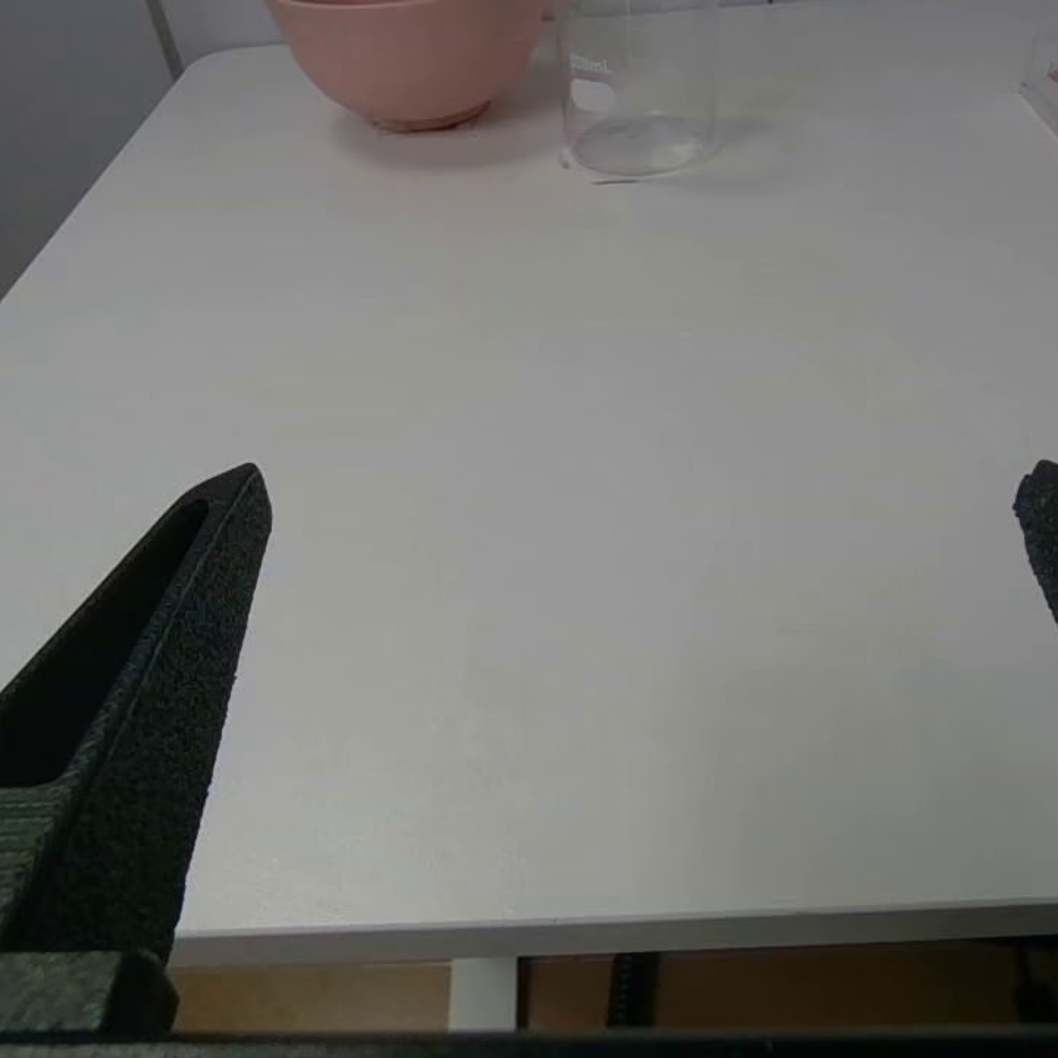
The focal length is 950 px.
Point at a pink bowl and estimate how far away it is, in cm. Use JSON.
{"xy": [412, 60], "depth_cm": 46.3}
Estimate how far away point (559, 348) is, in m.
0.36
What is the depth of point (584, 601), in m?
0.27
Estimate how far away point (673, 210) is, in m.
0.42
